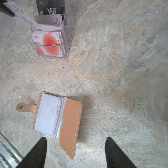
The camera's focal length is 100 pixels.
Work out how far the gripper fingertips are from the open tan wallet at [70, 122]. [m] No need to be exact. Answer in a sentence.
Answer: The gap between the jaw tips and the open tan wallet at [70, 122] is about 0.13 m.
